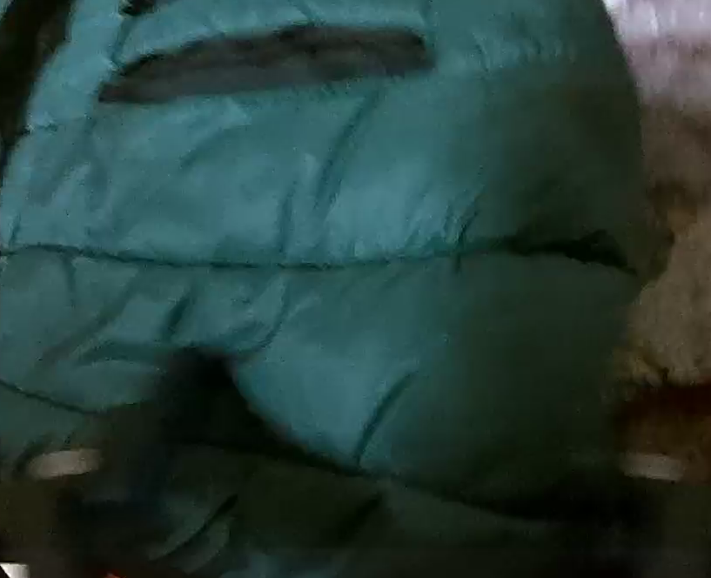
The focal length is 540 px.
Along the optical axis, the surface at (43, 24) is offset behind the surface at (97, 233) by 7 centimetres.
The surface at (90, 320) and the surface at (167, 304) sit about 3 centimetres from each other.
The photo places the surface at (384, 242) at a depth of 10 centimetres.
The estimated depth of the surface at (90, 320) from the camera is 13 centimetres.
